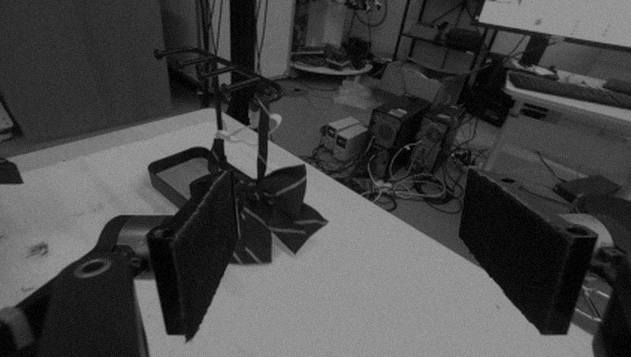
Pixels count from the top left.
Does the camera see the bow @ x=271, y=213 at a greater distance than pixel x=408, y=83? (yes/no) No
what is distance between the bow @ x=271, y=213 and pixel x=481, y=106 2.66 meters
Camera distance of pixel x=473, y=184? 0.10 meters
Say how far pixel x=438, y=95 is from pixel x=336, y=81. 0.99 meters
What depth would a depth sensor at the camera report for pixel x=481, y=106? 2.57 meters
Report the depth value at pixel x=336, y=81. 3.00 meters
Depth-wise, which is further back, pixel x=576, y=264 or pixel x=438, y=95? Pixel x=438, y=95
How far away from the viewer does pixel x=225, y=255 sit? 0.09 meters
